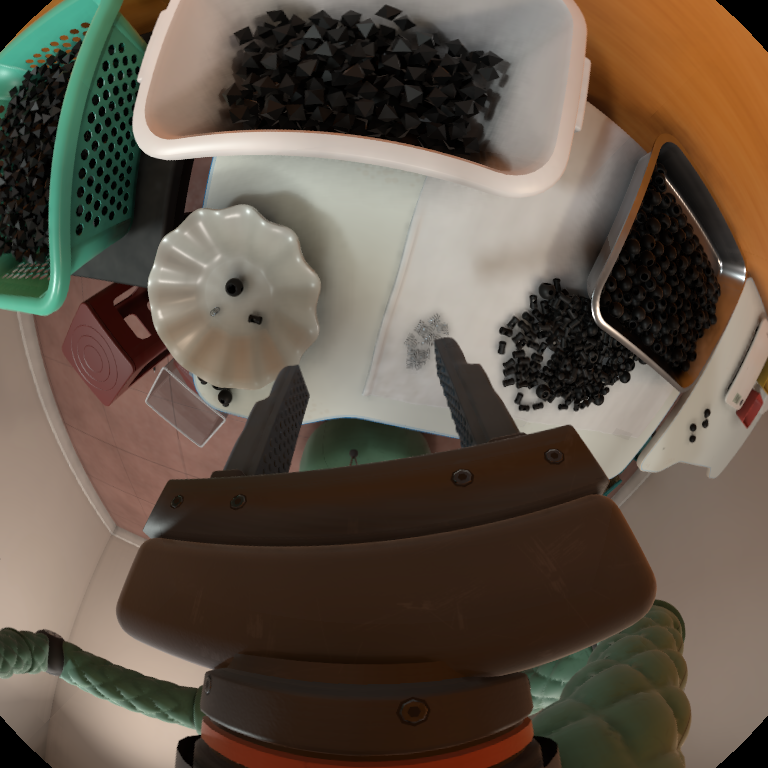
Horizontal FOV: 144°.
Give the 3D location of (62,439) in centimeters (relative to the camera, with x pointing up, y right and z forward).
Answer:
(-35.0, -202.9, 113.6)

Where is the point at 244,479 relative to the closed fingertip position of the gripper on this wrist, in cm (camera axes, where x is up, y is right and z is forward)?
(-3.1, -2.7, -8.4)

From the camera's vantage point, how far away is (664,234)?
0.207 m

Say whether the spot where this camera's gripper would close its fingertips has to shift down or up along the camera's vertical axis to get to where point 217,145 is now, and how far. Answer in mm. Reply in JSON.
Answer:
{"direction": "up", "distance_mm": 115}

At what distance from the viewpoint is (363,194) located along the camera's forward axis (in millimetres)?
230

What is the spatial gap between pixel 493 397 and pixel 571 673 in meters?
0.519

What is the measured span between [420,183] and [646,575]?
28.4cm

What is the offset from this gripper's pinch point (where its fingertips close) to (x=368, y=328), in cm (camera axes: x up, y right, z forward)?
(4.7, -0.8, 14.6)

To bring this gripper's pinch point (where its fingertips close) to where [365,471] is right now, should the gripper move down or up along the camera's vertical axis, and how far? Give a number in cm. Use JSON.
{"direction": "down", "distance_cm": 2.7}

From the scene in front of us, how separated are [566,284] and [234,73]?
0.373 m

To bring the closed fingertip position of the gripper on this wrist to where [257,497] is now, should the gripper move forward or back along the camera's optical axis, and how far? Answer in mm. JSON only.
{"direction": "back", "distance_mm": 90}

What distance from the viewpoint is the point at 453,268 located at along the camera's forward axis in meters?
0.267

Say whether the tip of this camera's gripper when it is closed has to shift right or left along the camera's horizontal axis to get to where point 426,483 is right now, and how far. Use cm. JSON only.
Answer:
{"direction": "right", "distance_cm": 1.6}

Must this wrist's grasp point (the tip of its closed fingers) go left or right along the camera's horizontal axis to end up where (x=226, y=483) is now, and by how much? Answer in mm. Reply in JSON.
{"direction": "left", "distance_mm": 32}

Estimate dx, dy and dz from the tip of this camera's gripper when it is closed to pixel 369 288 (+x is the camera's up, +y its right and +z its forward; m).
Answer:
(0.082, -0.006, 0.125)

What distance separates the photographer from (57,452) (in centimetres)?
109.4

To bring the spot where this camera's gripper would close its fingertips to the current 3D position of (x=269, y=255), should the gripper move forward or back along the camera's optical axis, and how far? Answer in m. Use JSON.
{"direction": "forward", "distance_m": 0.088}

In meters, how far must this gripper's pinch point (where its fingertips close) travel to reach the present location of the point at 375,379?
0.176

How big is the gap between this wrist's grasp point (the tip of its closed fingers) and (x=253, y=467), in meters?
0.079

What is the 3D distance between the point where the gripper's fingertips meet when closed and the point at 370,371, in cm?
16.9
